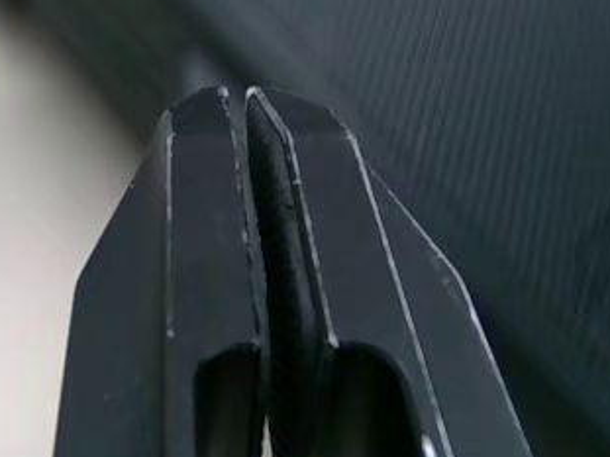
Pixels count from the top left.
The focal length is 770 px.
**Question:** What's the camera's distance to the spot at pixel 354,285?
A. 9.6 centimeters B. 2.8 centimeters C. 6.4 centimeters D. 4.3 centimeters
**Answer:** C. 6.4 centimeters

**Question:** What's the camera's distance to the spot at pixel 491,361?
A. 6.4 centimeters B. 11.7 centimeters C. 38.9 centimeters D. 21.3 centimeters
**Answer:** A. 6.4 centimeters

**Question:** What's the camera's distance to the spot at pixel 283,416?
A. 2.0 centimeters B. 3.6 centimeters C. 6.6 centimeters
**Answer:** C. 6.6 centimeters

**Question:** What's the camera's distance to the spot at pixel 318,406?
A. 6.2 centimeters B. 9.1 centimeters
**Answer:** A. 6.2 centimeters

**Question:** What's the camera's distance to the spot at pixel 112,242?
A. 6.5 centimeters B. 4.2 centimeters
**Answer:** A. 6.5 centimeters

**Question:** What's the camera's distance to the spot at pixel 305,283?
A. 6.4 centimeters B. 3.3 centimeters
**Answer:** A. 6.4 centimeters

